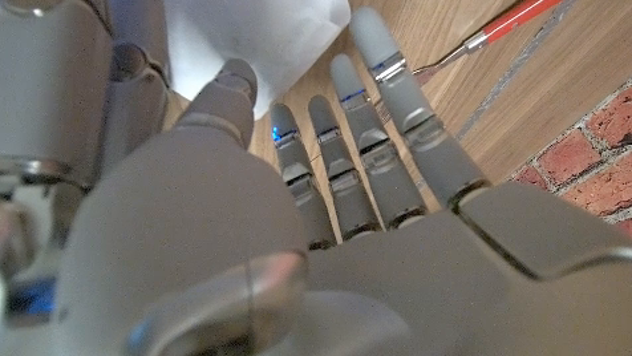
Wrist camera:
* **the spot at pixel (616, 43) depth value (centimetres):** 30.1
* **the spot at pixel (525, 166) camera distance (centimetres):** 55.2
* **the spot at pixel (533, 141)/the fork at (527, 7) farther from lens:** spot at pixel (533, 141)
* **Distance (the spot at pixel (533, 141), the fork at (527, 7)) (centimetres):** 33.2
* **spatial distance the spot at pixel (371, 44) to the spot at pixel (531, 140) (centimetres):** 45.6
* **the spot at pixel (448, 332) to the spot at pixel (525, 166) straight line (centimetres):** 62.9
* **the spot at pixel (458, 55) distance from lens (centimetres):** 23.1
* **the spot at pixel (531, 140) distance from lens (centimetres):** 45.6
